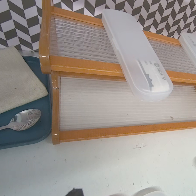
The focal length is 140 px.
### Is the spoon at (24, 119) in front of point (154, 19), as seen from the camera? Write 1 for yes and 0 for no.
1

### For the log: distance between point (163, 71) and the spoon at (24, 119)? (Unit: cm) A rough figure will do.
28 cm

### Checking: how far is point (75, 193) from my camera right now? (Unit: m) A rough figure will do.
0.09 m

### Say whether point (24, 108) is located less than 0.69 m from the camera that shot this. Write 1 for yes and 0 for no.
1

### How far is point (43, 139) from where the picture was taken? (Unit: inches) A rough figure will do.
13 in

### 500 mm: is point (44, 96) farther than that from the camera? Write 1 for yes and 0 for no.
0

